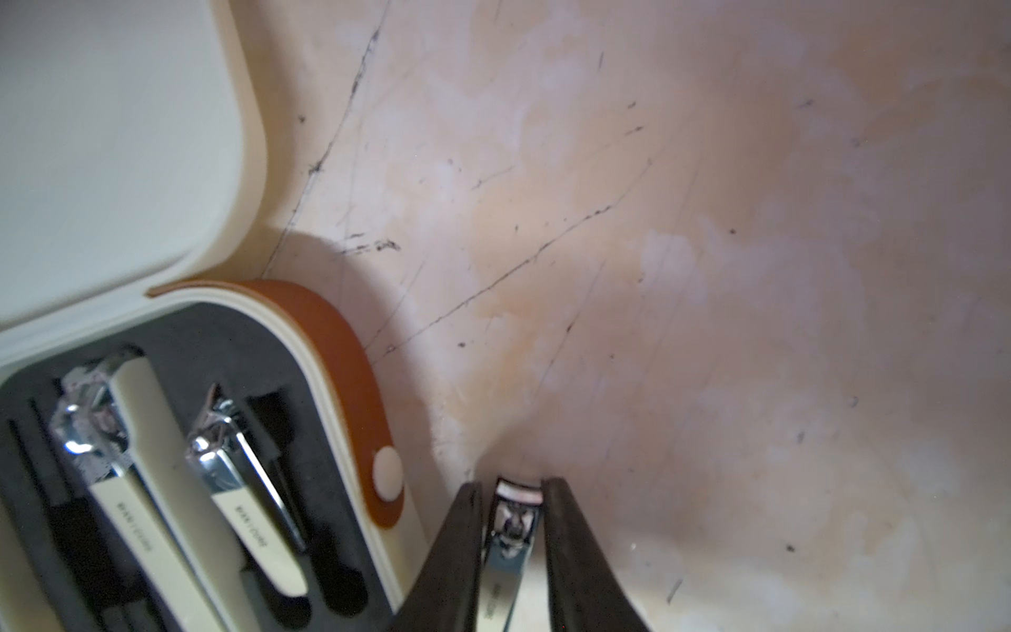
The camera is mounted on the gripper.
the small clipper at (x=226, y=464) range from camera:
8 cm
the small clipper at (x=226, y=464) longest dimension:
5 cm
